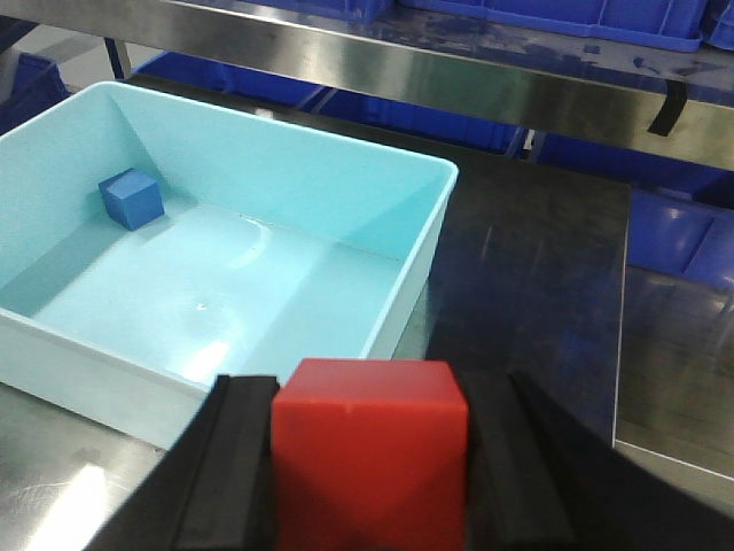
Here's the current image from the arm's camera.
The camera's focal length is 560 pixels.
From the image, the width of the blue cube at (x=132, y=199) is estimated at 0.051 metres.
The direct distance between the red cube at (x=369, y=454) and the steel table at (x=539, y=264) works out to 0.416 metres.
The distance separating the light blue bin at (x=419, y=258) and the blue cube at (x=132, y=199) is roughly 0.263 metres.
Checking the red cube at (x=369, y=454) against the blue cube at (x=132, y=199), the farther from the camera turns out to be the blue cube.
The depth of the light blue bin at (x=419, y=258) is 0.358 metres.
